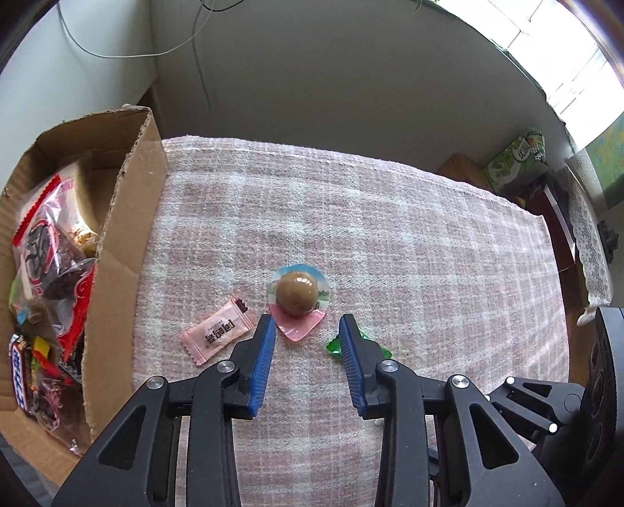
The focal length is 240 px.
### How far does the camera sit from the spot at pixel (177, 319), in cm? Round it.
14 centimeters or so.

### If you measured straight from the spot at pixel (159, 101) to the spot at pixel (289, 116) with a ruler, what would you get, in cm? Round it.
Roughly 37 centimeters in a straight line.

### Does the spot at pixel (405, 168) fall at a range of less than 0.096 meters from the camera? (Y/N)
N.

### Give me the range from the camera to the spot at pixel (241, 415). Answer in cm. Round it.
Looks like 7 centimeters.

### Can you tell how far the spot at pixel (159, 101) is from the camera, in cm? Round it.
The camera is 45 centimeters from the spot at pixel (159, 101).

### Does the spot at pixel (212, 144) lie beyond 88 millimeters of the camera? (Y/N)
Y.

